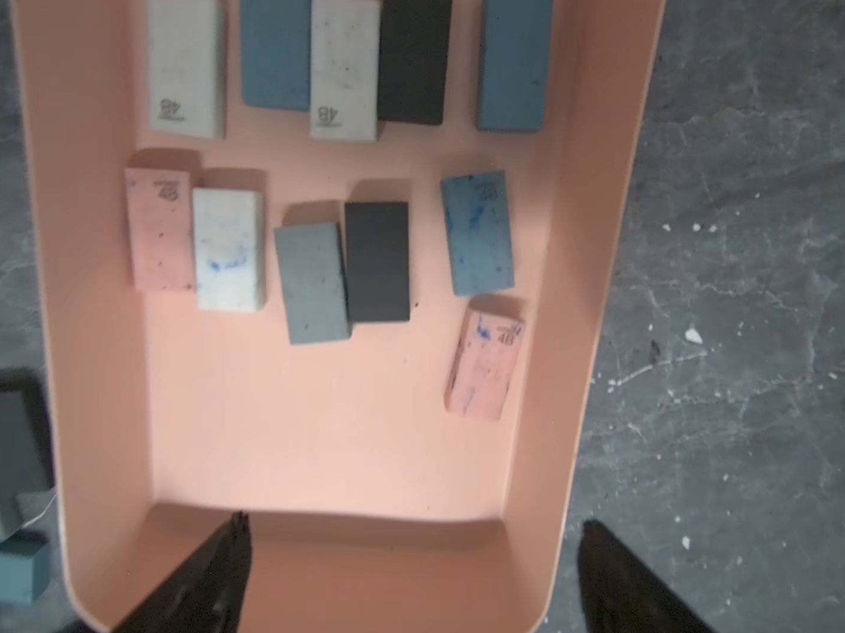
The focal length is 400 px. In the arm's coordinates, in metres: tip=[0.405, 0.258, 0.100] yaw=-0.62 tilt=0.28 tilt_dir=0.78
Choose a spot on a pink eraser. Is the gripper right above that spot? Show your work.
Pink eraser: at (483, 364)
Where the gripper would land: (413, 390)
Gap right in the picture ≈ 0.029 m
Gap up in the picture ≈ 0.015 m
Picture right, in the arm's axes = (cos(yaw), sin(yaw)) = (cos(-0.62), sin(-0.62)) = (0.814, -0.581)
Picture up, in the arm's axes = (-sin(yaw), cos(yaw)) = (0.581, 0.814)
Move = gap right * picture right + gap up * picture up = 0.029 * (0.814, -0.581) + 0.015 * (0.581, 0.814) = (0.032, -0.005) m
Target = tip + move = (0.405, 0.258) + (0.032, -0.005) = (0.437, 0.253) m
Length of the move = sqrt(0.032^2 + (-0.005)^2) = 0.032 m
Lined up (within 0.02 m)? 0.032 >= 0.02, so no
